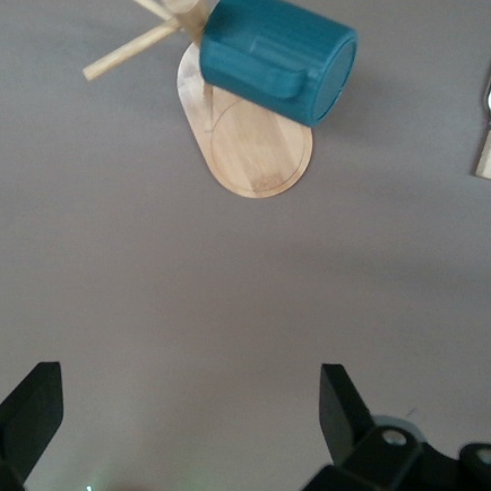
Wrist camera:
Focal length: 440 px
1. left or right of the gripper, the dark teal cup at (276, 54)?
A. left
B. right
B
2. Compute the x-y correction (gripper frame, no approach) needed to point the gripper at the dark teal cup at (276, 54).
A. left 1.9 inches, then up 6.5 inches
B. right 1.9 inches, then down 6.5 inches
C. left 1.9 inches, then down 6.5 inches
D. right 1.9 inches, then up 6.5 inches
D
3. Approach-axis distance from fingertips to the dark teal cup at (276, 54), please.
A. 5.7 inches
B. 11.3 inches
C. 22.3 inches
A
